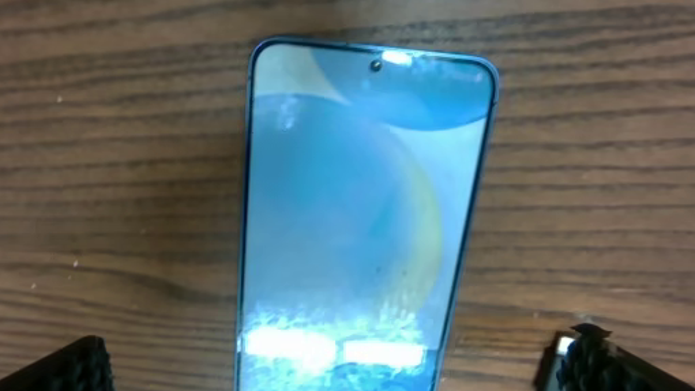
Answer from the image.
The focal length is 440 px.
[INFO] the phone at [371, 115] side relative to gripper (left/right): right
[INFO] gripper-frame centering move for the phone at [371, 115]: right: 14 mm, up: 38 mm
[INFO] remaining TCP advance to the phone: 61 mm
